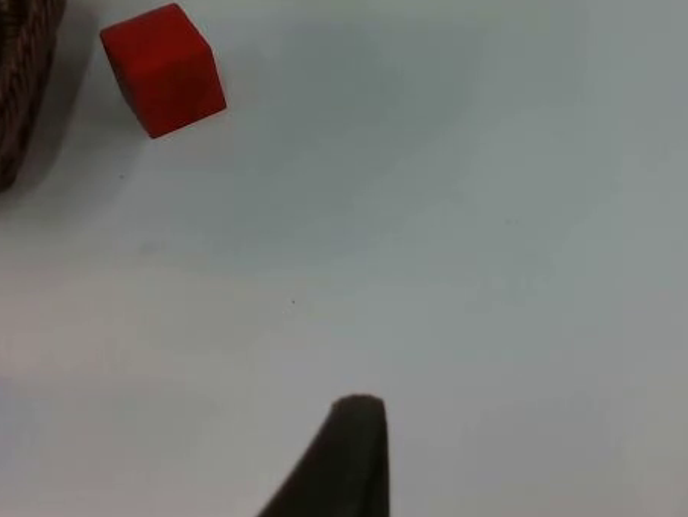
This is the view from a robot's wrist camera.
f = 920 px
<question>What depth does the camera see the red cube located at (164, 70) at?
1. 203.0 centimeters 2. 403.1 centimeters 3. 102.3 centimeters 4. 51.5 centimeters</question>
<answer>4. 51.5 centimeters</answer>
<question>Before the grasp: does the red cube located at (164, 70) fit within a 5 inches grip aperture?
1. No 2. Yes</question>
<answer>2. Yes</answer>
